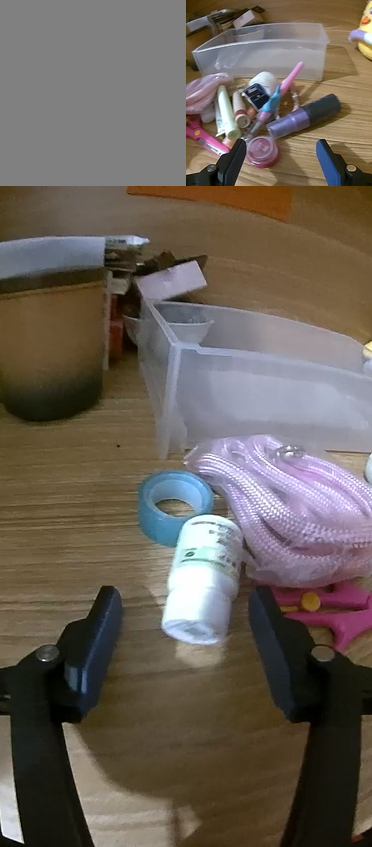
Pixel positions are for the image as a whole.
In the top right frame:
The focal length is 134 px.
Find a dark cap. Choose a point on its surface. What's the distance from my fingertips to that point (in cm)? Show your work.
Where the fingertips would meet: at (281, 145), depth: about 12.9 cm
Dark cap: at (325, 109), depth: about 14.3 cm
Forward = object depth - fingertip depth = 14.3 - 12.9 = 1.4 cm
Right of the fingertips: about 4.9 cm
Down from the fingertips: about -3.6 cm
Distance = sqrt(forward^2 + right^2 + down^2) = sqrt(1.4^2 + 4.9^2 + (-3.6)^2) = 6.2 cm
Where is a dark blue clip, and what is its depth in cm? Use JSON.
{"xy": [255, 96], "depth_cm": 16.4}
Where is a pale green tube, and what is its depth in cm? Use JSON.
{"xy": [224, 112], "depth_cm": 14.7}
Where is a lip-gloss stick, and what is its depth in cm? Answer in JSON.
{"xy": [240, 110], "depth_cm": 14.1}
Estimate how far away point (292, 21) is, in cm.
36.0
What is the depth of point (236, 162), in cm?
8.6
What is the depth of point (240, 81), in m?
0.245
